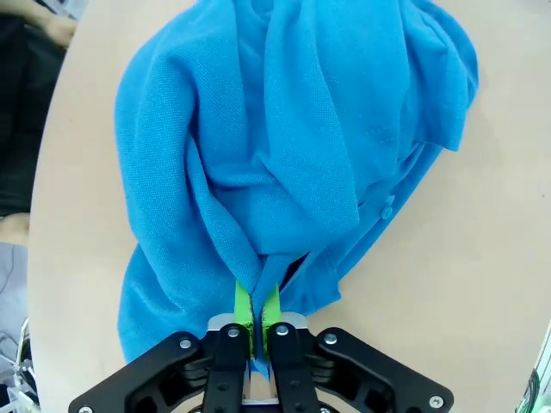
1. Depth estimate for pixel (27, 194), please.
41.6 cm
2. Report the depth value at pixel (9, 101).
32.2 cm
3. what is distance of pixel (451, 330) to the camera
23.5 cm
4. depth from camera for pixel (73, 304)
27.7 cm
